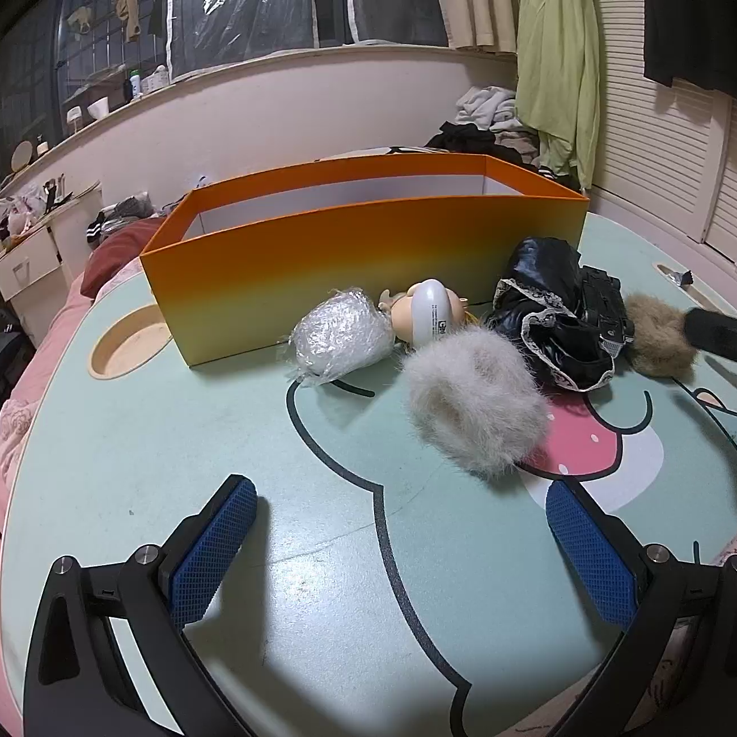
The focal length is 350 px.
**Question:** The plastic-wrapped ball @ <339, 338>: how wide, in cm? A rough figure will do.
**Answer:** Somewhere near 4 centimetres.

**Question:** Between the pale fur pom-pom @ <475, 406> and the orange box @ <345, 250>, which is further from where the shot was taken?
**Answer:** The orange box, I'd say.

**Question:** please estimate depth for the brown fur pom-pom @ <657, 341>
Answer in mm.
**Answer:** Close to 141 millimetres.

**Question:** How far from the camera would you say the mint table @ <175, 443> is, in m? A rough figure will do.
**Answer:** Somewhere near 0.13 metres.

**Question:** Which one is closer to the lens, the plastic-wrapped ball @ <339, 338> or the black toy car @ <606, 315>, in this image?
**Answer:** Should be the plastic-wrapped ball.

